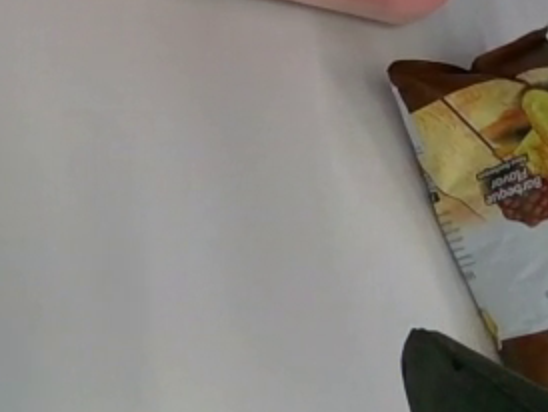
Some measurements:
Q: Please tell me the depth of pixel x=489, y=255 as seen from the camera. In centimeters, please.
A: It's 57.1cm away.
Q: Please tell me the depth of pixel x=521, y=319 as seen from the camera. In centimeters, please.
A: It's 56.1cm away.
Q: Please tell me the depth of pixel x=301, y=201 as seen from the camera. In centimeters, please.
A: It's 52.8cm away.
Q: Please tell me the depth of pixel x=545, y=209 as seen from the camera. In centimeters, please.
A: It's 55.5cm away.
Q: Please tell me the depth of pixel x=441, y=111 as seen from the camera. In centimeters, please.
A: It's 56.6cm away.
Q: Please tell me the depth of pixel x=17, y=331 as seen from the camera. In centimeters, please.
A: It's 38.7cm away.
